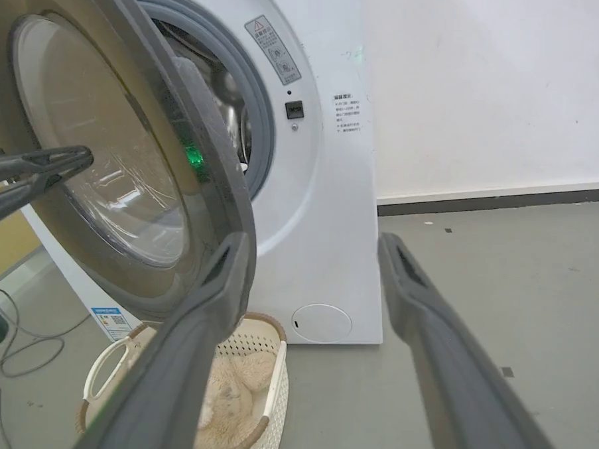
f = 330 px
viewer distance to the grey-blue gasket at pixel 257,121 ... 0.431 meters
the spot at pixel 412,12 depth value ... 0.738 meters
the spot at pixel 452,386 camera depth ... 0.060 meters
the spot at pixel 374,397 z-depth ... 0.561 meters
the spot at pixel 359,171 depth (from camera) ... 0.431 meters
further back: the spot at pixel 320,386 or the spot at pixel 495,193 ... the spot at pixel 495,193
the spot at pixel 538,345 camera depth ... 0.585 meters
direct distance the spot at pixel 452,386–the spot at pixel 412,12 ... 0.890 meters
